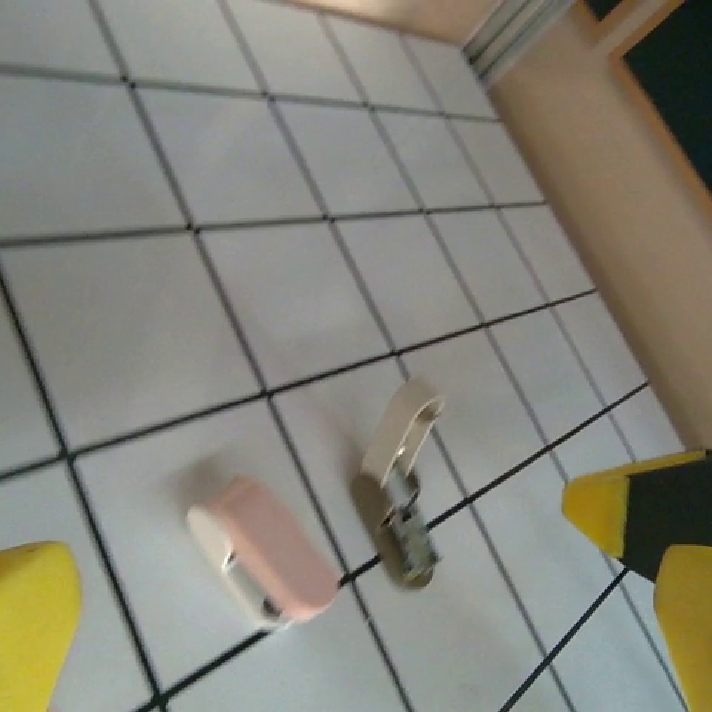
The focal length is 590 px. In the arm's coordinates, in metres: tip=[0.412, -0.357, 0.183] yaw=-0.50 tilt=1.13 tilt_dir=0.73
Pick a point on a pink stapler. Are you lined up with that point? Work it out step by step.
Pink stapler: pixel (264, 556)
Where the gripper would land if lowered vertically: (92, 656)
Error right in the picture ~ 0.048 m
Error up in the picture ~ 0.035 m
Picture right, in the arm's axes = (cos(yaw), sin(yaw)) = (cos(-0.50), sin(-0.50)) = (0.878, -0.479)
Picture up, in the arm's axes = (-sin(yaw), cos(yaw)) = (0.479, 0.878)
Move = error right * picture right + error up * picture up = 0.048 * (0.878, -0.479) + 0.035 * (0.479, 0.878) = (0.059, 0.008) m
New position = tip + move = (0.412, -0.357) + (0.059, 0.008) = (0.471, -0.349) m
Length of the move = sqrt(0.059**2 + 0.008**2) = 0.060 m
Lined up (within 0.02 m)? 0.060 >= 0.02, so no
